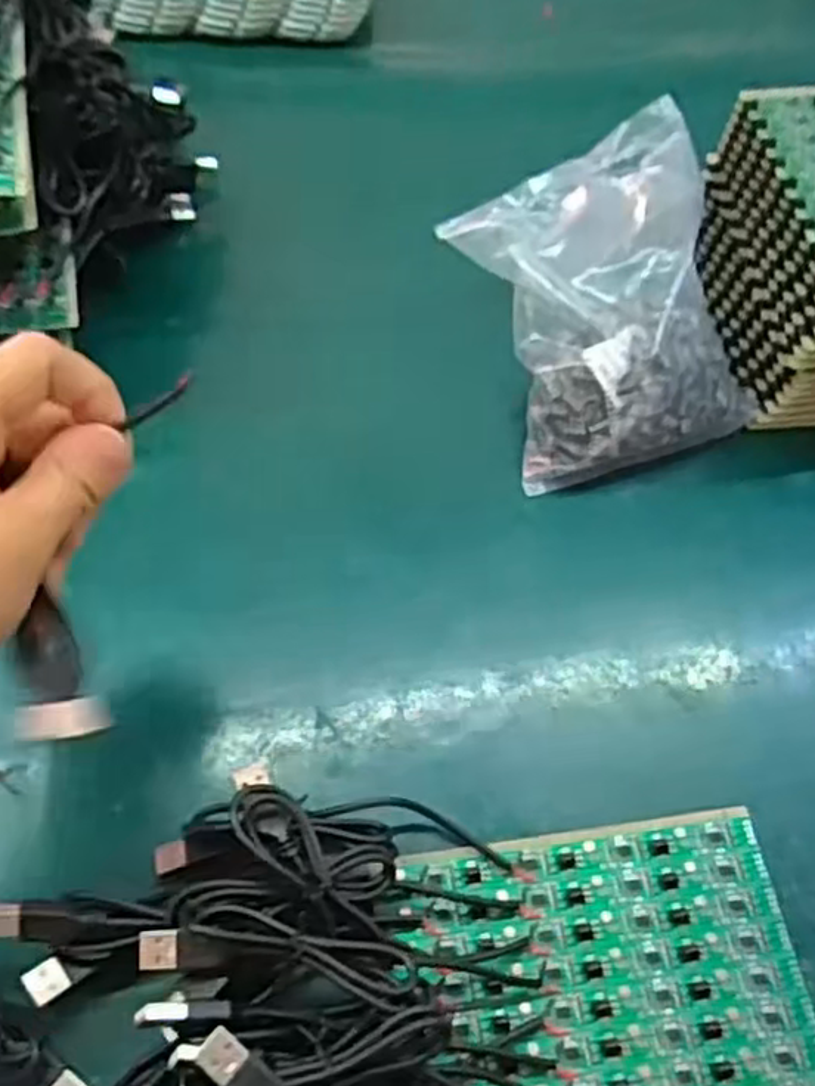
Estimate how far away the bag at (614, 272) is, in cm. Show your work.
Edge pixels: (556, 165), (657, 460)
Actual size ≈ 15.0 cm
Size in the image = √((657 − 556)² + (460 − 165)²) = 312 px
Focal length ≈ 940 px
Depth = focal length × actual size ÷ size in the image = 940 × 15.0 ÷ 312 = 45.2 cm
